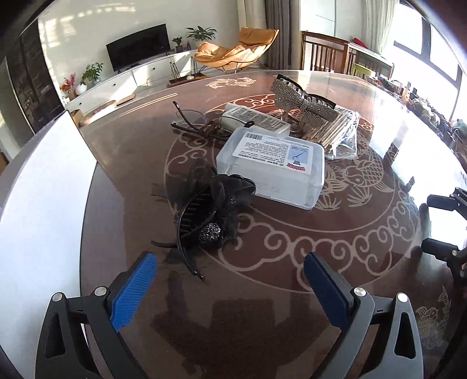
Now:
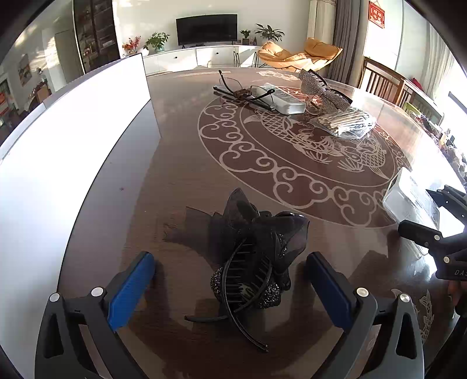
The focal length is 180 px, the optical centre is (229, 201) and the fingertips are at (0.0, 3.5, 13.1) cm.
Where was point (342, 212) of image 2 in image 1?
[367, 267]
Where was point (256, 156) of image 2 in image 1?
[262, 235]
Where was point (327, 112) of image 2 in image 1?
[311, 126]
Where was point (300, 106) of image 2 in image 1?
[285, 132]
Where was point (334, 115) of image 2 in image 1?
[321, 128]
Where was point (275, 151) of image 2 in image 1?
[281, 219]
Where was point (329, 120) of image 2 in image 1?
[319, 138]
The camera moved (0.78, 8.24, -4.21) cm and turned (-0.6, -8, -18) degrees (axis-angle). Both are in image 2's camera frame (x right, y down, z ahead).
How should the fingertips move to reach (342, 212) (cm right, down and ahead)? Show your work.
Match in image 1: (367, 267)
Lens distortion: too large to triangulate
Depth by eye ≈ 13.9 cm
Right of the camera ≈ 10.2 cm
Down from the camera ≈ 1.0 cm
Offset = (right, down, depth) - fingertips = (10.2, 1.0, 13.9) - (0.0, 3.5, 13.1) = (10.2, -2.5, 0.8) cm
Would closing now pinch that exact spot? no
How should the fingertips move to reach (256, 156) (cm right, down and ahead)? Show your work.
Match in image 1: (262, 235)
Lens distortion: small
Corrected for the turn = (262, 235) rotated by (0.6, 8, 18) degrees = (276, 247)
Shift in y = 247 - 156 = 91 px
Pixels from centre = 247 - 201 = 46 px
Depth = (focal length × move down - pixels from centre × move ahead) / shift = (180 × 8.24 - 46 × (-4.21)) / 91 = (1483.2 - (-193.66)) / 91 = 1676.86 / 91 = 18.4 cm
Right of the camera ≈ 2.9 cm
Down from the camera ≈ -4.7 cm
Offset = (right, down, depth) - fingertips = (2.9, -4.7, 18.4) - (0.0, 3.5, 13.1) = (2.9, -8.2, 5.3) cm
Would closing now pinch that exact spot? no
